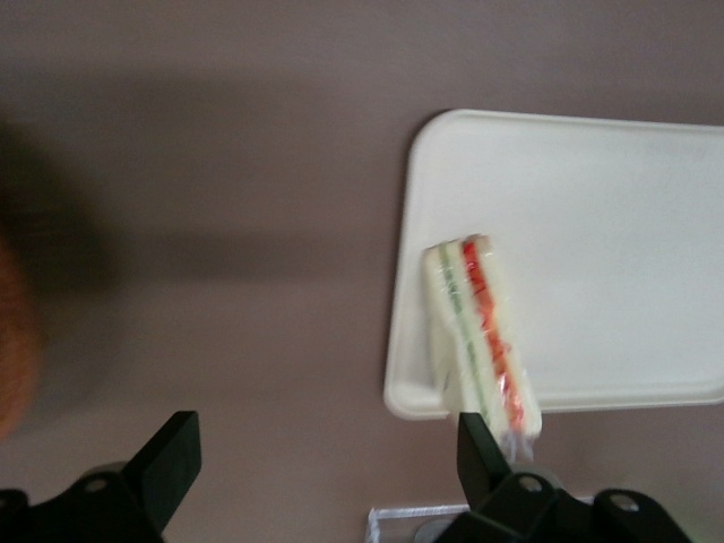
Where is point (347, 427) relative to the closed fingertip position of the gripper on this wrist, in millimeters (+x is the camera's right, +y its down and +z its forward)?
(-4, 89, 251)

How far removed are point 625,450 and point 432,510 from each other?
225mm

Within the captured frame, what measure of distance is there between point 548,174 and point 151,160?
0.280 metres

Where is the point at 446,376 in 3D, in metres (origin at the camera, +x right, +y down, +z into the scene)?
(0.061, 0.074, 0.330)

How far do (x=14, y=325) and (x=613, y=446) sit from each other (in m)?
0.554

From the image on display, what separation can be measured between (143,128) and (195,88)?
0.139 ft

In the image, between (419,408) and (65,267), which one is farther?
(419,408)

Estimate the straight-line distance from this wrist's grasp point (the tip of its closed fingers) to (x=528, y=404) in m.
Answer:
0.162

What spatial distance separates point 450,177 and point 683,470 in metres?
0.478

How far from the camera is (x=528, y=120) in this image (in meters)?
0.307

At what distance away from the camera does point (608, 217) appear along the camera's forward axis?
350 mm

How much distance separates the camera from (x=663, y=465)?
507 millimetres

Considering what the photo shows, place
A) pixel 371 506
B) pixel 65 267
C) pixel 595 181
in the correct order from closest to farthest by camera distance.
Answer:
1. pixel 65 267
2. pixel 595 181
3. pixel 371 506

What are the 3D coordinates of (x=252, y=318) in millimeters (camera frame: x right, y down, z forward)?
(-89, 33, 348)

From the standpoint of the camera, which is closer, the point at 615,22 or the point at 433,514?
the point at 615,22

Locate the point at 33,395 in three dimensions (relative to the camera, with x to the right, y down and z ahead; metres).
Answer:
(-0.266, 0.095, 0.350)

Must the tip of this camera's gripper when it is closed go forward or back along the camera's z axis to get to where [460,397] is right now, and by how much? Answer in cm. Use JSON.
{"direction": "forward", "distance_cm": 12.9}

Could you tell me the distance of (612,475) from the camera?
50.4 cm

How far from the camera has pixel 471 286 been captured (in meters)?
0.324

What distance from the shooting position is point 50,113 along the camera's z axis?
0.266 meters

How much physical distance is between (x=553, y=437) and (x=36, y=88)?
523 millimetres

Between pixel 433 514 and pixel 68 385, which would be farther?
pixel 433 514

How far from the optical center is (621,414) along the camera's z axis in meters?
0.457

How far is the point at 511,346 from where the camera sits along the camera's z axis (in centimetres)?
29.7

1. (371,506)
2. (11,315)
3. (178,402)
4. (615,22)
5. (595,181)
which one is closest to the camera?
(11,315)

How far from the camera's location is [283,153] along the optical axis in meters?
0.295

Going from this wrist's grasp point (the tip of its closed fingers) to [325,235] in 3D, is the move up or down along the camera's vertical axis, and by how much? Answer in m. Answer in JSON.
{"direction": "up", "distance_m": 0.083}
